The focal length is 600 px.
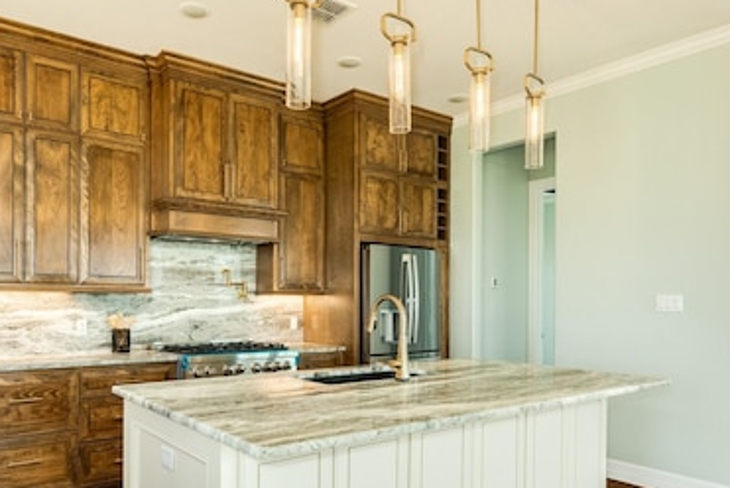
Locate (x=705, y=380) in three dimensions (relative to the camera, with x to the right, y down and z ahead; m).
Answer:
(1.99, 0.82, 3.63)

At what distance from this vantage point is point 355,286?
176 inches

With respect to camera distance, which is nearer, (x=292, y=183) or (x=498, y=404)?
(x=498, y=404)

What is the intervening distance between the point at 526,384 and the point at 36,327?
302 cm

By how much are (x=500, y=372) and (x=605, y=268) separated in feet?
5.53

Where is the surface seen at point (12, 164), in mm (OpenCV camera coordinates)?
(-2048, -457, 3387)

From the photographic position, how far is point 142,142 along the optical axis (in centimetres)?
393

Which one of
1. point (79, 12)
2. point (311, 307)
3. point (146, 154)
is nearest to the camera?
point (79, 12)

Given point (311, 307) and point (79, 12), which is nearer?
point (79, 12)

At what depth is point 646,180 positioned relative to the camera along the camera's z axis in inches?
157

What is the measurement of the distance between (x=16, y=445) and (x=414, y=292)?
2973 millimetres

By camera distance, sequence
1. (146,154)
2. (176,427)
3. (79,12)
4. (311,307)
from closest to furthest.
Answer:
(176,427) → (79,12) → (146,154) → (311,307)

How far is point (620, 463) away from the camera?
4.00 metres

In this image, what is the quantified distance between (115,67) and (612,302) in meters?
3.57

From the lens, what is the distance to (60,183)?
3.55 metres

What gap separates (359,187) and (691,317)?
92.2 inches

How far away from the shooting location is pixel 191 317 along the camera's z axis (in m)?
4.35

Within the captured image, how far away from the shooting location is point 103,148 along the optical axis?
148 inches

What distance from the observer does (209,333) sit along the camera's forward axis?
442cm

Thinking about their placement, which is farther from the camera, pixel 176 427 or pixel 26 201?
pixel 26 201

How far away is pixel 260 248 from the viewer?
4.67 meters

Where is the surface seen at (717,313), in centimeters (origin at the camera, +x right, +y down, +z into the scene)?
(203, 42, 362)

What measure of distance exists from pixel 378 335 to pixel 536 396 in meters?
2.45
